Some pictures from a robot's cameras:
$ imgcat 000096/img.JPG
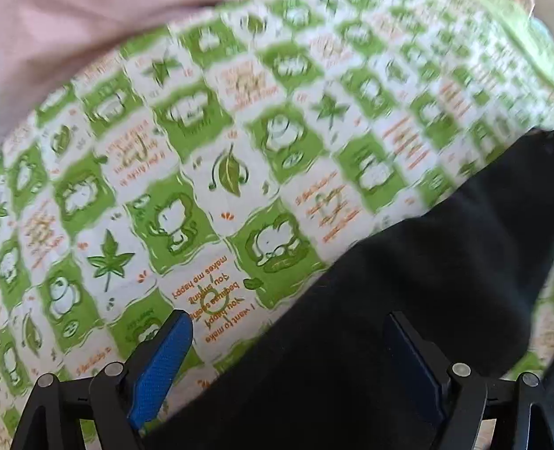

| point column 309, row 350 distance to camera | 12.0 centimeters. |
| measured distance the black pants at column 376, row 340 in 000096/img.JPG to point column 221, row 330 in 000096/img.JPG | 7.7 centimeters. |
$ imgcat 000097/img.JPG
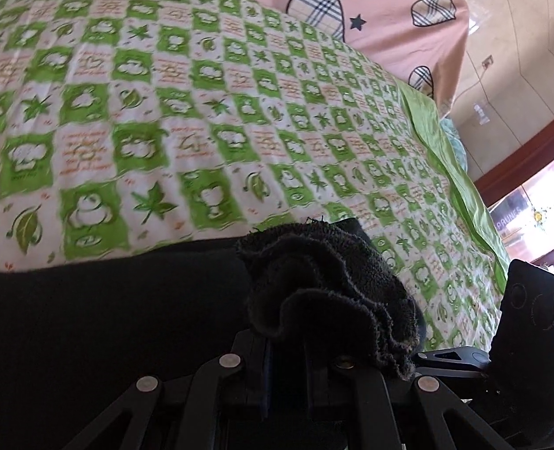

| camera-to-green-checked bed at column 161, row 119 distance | 18.0 centimeters. |
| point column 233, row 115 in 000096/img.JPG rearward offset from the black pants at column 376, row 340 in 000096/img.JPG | 3.6 centimeters. |
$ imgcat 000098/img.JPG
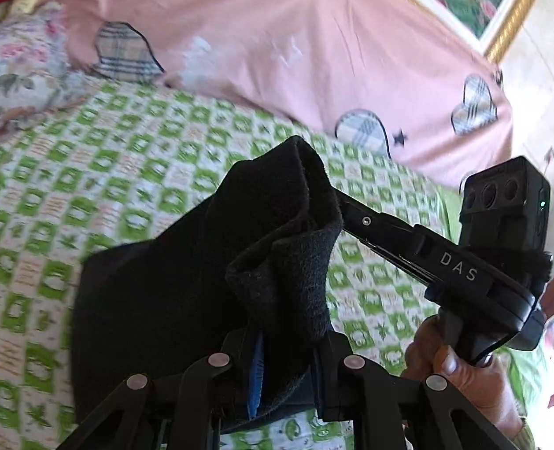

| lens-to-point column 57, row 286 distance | 20.5 centimeters. |
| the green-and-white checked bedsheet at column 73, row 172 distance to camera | 29.2 centimeters. |
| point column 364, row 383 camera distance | 6.4 centimeters. |
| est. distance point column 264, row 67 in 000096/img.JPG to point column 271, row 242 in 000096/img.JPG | 11.9 centimeters. |
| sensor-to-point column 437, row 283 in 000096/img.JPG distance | 12.0 centimeters. |
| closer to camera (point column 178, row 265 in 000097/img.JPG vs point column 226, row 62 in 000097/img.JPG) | Point column 178, row 265 in 000097/img.JPG. |
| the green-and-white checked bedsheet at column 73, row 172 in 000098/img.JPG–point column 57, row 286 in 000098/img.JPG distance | 17.0 centimeters. |
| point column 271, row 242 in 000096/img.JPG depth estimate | 14.2 centimeters. |
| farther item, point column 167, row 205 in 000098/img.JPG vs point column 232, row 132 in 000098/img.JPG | Point column 232, row 132 in 000098/img.JPG. |
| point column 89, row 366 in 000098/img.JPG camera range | 16.9 centimeters. |
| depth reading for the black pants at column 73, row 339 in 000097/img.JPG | 8.0 centimeters. |
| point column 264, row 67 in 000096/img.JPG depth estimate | 16.4 centimeters. |
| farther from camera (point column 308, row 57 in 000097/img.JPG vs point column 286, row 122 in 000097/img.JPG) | Point column 308, row 57 in 000097/img.JPG. |
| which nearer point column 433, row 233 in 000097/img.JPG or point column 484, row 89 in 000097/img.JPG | Point column 433, row 233 in 000097/img.JPG. |
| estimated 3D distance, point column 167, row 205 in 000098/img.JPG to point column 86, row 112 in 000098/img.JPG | 25.6 centimeters. |
